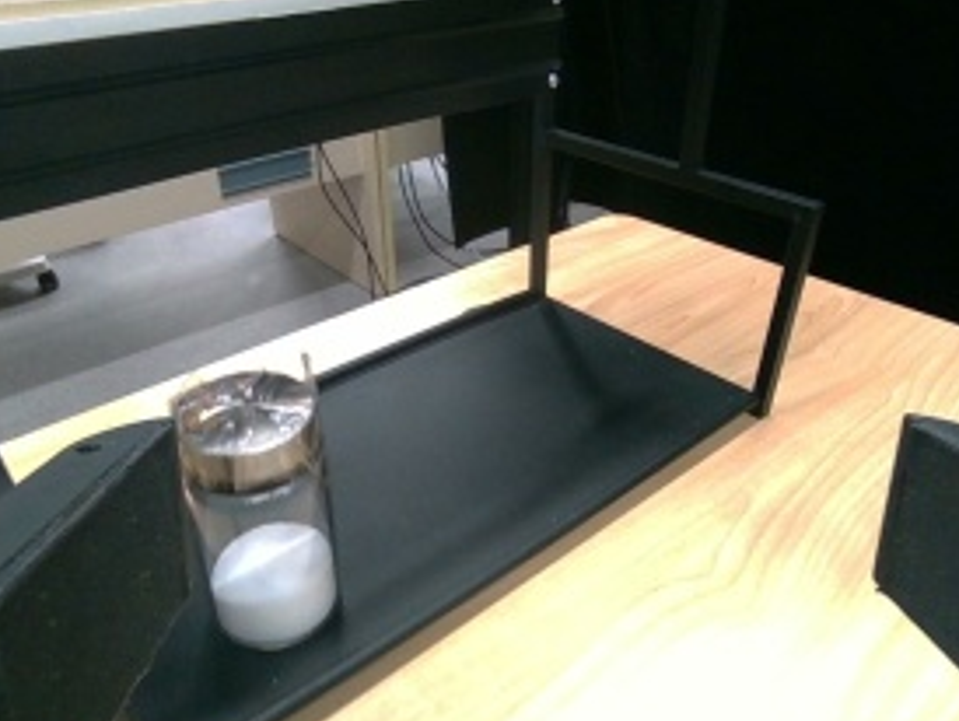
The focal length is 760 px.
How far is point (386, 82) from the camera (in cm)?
40.4
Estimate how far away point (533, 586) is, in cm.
37.9
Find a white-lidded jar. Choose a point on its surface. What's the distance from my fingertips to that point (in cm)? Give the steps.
Where the fingertips would meet: at (512, 454), depth ≈ 11.4 cm
White-lidded jar: at (250, 411), depth ≈ 29.3 cm
Ahead = object depth - fingertip depth = 29.3 - 11.4 = 17.9 cm
Right of the fingertips ≈ -8.6 cm
Down from the fingertips ≈ -0.5 cm
Distance = sqrt(ahead^2 + right^2 + down^2) = sqrt(17.9^2 + (-8.6)^2 + (-0.5)^2) = 19.9 cm
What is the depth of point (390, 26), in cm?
39.2
